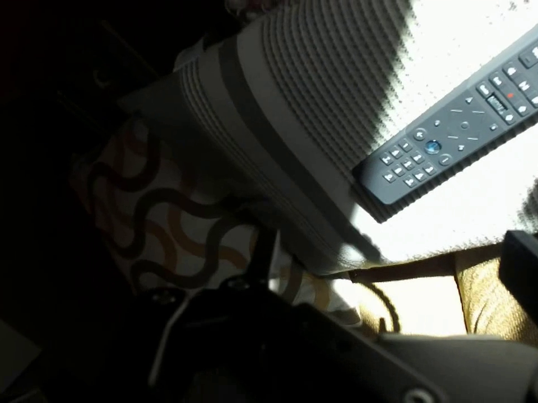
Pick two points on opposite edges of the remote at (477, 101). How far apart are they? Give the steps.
Actual size ≈ 4.7 cm
Edge pixels: (462, 82), (504, 135)
Apparent size = √((504 - 462)² + (135 - 82)²) = 68 px
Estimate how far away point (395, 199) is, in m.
0.35
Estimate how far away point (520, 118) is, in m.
0.27
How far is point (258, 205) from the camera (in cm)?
42.3
